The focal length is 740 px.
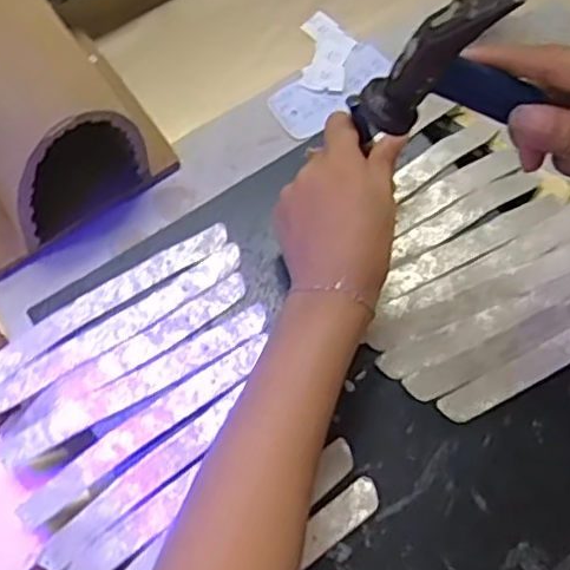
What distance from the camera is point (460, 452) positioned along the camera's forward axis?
18.01 inches

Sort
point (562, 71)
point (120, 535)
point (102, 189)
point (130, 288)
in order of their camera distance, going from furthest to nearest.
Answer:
point (102, 189), point (130, 288), point (120, 535), point (562, 71)

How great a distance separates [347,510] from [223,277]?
0.161 meters

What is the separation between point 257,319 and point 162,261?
0.252 ft

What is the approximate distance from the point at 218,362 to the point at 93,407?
0.082 m

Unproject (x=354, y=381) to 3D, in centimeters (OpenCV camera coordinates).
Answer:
(4.2, 5.9, 47.3)

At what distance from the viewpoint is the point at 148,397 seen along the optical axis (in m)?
0.467

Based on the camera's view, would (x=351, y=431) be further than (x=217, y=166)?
No

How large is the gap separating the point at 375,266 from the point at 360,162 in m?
0.067

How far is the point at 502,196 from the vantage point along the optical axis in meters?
0.517

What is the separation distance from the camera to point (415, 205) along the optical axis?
0.513 metres

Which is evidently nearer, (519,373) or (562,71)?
(562,71)

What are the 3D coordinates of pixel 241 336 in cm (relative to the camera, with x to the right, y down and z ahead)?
(-2.8, 3.2, 48.1)

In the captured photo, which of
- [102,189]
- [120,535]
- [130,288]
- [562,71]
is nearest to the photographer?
[562,71]

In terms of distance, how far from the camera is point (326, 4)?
2.150 feet

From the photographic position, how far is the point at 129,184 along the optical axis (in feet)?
1.850

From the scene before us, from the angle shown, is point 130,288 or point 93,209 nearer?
point 130,288

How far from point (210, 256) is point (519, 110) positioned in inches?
9.24

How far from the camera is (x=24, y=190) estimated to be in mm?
476

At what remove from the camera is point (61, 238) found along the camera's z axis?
0.558 m

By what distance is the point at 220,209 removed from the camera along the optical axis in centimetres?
51.8

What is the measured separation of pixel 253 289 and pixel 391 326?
0.301ft

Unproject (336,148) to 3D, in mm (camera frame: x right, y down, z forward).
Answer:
(32, -86, 459)
